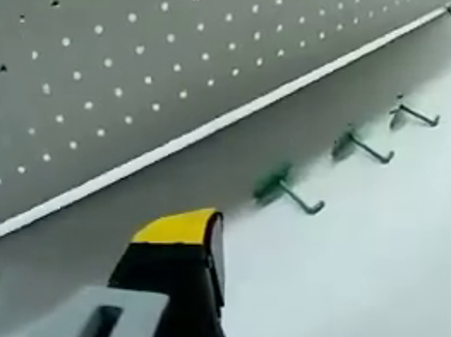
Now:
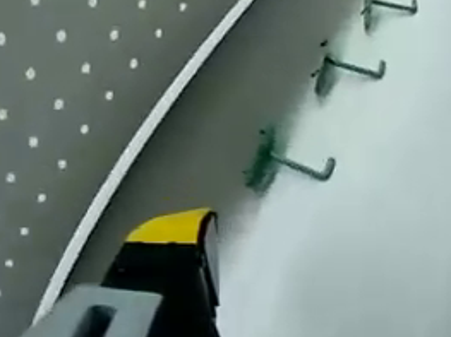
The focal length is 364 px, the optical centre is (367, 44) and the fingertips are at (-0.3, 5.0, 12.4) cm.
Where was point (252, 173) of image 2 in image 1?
[262, 189]
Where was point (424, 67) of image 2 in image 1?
[430, 165]
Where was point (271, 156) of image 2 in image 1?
[280, 183]
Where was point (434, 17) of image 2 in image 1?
out of view
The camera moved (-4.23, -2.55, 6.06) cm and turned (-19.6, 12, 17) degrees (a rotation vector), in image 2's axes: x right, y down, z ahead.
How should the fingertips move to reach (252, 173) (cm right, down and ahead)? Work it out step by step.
Match in image 1: (262, 189)
Lens distortion: too large to triangulate
Depth ≈ 18.9 cm
Right of the camera ≈ -6.5 cm
Down from the camera ≈ 7.3 cm
From the fingertips = (right, down, depth) - fingertips = (-6.5, 7.3, 18.9) - (-0.3, 5.0, 12.4) = (-6.2, 2.3, 6.5) cm
Would closing now pinch that exact spot? no
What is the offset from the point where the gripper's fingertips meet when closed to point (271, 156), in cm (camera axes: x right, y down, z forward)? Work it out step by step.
Match in image 1: (280, 183)
Lens distortion: too large to triangulate
Depth ≈ 20.0 cm
Right of the camera ≈ -5.6 cm
Down from the camera ≈ 6.6 cm
From the fingertips = (right, down, depth) - fingertips = (-5.6, 6.6, 20.0) - (-0.3, 5.0, 12.4) = (-5.3, 1.6, 7.6) cm
Would closing now pinch that exact spot? no
